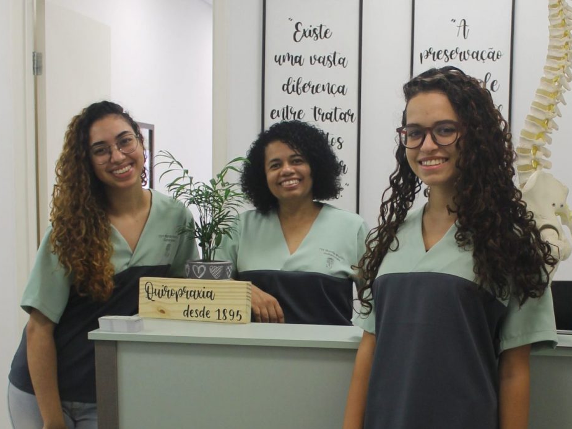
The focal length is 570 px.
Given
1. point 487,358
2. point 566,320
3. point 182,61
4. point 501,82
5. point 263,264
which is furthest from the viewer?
point 182,61

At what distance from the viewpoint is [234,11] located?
238 cm

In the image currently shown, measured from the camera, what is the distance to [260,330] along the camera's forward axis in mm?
1113

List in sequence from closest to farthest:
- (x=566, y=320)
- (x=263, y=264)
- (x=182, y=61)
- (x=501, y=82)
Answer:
(x=566, y=320) < (x=263, y=264) < (x=501, y=82) < (x=182, y=61)

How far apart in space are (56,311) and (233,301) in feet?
1.57

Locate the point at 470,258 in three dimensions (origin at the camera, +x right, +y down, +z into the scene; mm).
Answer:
(305, 73, 939)

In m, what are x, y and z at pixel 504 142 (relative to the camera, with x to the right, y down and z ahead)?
(0.38, -0.13, 0.99)

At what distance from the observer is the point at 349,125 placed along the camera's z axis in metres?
2.40

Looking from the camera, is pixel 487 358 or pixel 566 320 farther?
pixel 566 320

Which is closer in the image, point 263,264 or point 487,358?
point 487,358

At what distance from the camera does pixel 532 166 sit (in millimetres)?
1050

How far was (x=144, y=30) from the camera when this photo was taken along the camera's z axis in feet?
11.7

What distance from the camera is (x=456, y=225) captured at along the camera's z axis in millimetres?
981

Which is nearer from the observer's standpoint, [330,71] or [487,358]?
[487,358]

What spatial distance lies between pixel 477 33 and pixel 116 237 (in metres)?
1.68

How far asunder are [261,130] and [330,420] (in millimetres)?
1579

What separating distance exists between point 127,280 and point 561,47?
1.07 meters

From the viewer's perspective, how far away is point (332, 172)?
173cm

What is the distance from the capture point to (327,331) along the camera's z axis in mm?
1142

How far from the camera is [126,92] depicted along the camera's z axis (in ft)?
10.9

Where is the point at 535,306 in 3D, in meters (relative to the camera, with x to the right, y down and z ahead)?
(0.40, 0.15, 0.93)

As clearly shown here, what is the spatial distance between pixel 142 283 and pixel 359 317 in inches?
18.6

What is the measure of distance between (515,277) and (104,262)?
0.90 m
